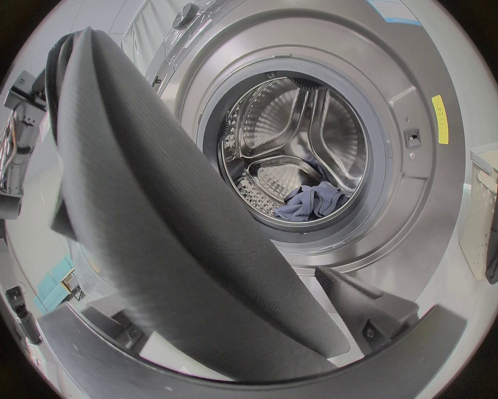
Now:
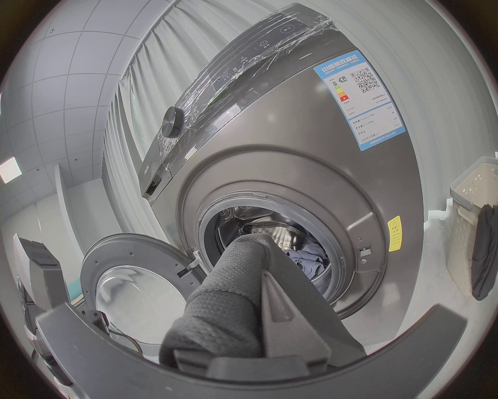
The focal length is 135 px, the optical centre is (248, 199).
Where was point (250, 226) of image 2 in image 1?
[257, 165]
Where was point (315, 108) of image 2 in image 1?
out of view
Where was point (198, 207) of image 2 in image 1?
[200, 101]
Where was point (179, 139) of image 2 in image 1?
[190, 27]
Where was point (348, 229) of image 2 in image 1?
[391, 103]
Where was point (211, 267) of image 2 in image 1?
hidden
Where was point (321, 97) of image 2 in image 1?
out of view
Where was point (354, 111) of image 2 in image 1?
out of view
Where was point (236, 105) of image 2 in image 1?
out of view
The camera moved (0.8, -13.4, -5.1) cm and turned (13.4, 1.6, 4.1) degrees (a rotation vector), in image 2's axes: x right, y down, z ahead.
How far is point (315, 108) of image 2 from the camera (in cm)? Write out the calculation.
In image 1: out of view, so can't triangulate
Depth: about 12.2 cm
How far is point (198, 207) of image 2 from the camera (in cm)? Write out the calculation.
In image 1: (200, 101)
Lens distortion: too large to triangulate
Depth: about 27.9 cm
